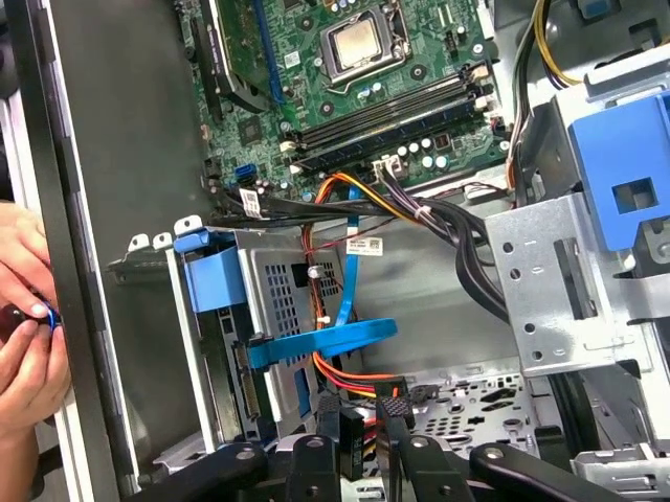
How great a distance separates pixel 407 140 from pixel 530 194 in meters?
0.105

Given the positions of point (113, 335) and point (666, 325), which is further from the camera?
point (113, 335)

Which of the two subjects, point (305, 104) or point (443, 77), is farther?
point (305, 104)

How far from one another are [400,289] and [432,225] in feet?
0.324

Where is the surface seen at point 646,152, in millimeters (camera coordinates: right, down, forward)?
(99, -33, 130)

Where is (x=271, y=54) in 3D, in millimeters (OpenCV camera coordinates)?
(-52, -171, 349)

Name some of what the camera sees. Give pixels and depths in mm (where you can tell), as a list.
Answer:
- disk (223, 339): 210 mm
- black cable plug (389, 387)
- blue flat cable (324, 341)

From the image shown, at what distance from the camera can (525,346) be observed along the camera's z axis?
0.497 feet

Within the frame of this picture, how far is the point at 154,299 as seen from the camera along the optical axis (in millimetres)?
283

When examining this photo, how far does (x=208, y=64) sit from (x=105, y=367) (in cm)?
27.5

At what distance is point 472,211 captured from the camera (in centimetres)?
30.9

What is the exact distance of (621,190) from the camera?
135 mm

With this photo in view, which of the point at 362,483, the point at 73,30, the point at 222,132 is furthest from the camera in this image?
the point at 222,132

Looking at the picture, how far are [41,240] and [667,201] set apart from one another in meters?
0.530

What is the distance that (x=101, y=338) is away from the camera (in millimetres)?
218

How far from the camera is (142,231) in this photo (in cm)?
27.4

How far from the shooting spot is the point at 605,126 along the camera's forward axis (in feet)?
0.440

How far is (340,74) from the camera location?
326mm
